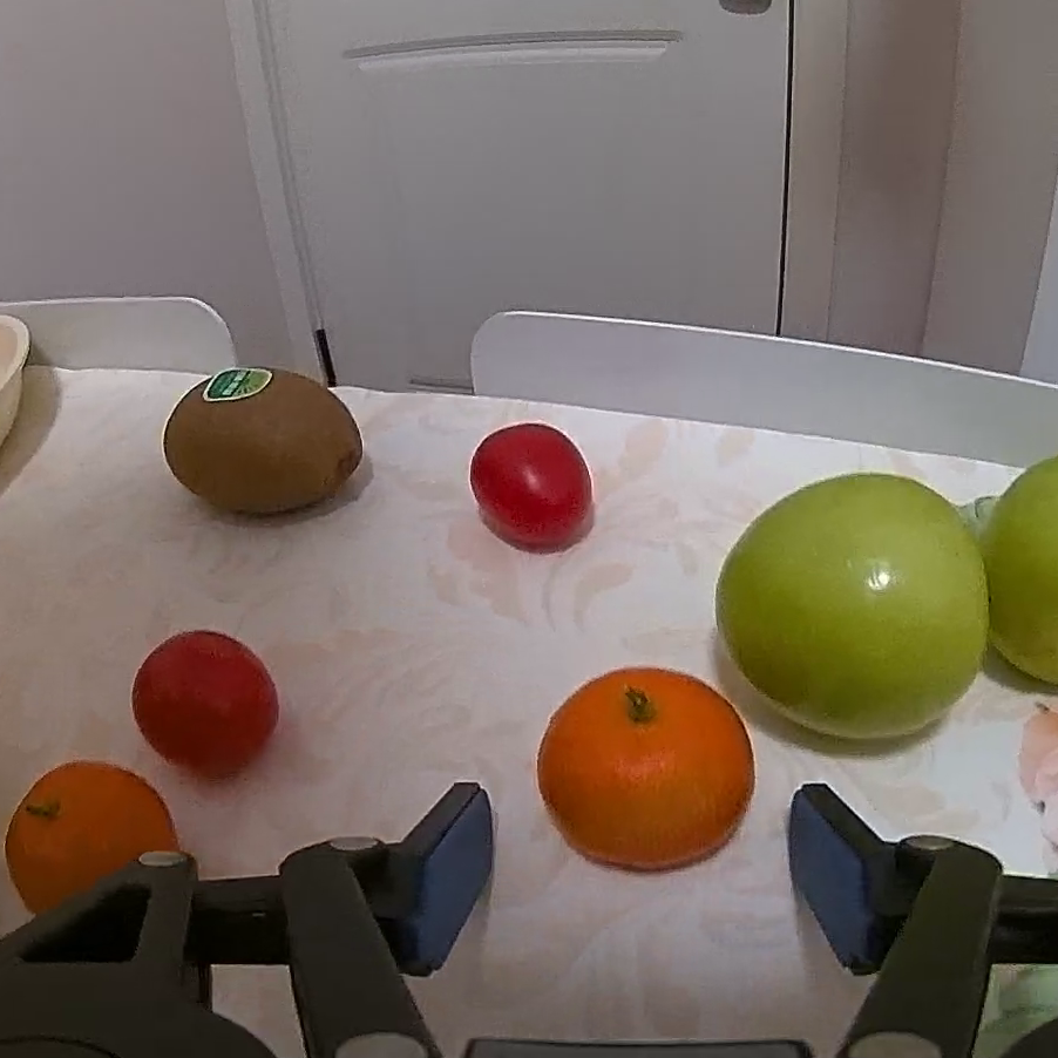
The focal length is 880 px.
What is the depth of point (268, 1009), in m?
0.126
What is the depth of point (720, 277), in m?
1.086
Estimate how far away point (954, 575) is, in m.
0.150
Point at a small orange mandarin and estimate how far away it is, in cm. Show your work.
Position in the image: (644, 765)
Endpoints: (536, 770), (754, 770)
Size in pixels = 754 - 536 = 218 px
Actual size ≈ 3.9 cm
Distance = focal length × actual size / size in pixels = 880 × 3.9 / 218 = 15.7 cm
